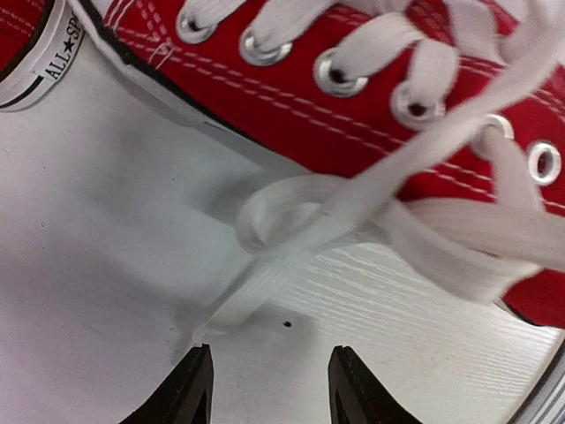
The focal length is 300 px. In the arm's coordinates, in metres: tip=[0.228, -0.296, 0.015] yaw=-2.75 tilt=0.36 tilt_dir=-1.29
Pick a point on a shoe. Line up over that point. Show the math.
Shoe: pixel (41, 34)
Where the gripper would land: (274, 335)
Error right in the picture ≈ -0.080 m
Error up in the picture ≈ 0.112 m
Picture right, in the arm's axes = (cos(yaw), sin(yaw)) = (cos(-2.75), sin(-2.75)) = (-0.924, -0.382)
Picture up, in the arm's axes = (-sin(yaw), cos(yaw)) = (0.382, -0.924)
Move = error right × picture right + error up × picture up = -0.080 × (-0.924, -0.382) + 0.112 × (0.382, -0.924) = (0.117, -0.073) m
New position = tip + move = (0.228, -0.296) + (0.117, -0.073) = (0.345, -0.369) m
Length of the move = √(0.117² + (-0.073)²) = 0.138 m
Lined up to begin with (within 0.02 m)? 0.138 ≥ 0.02, so no
